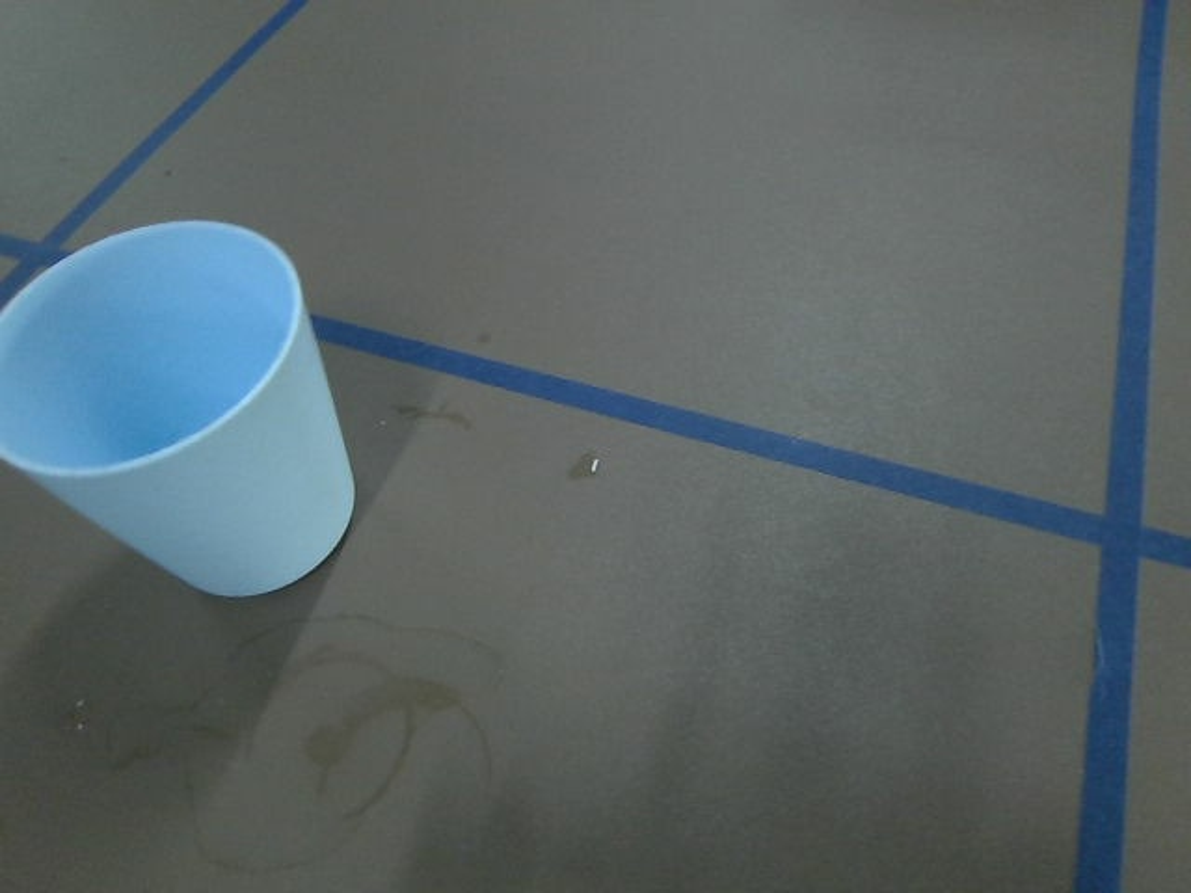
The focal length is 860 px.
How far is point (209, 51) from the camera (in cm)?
41.5
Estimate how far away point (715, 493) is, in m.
0.260
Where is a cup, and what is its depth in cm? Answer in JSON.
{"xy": [168, 404], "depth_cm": 25.5}
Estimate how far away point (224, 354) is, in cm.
25.1
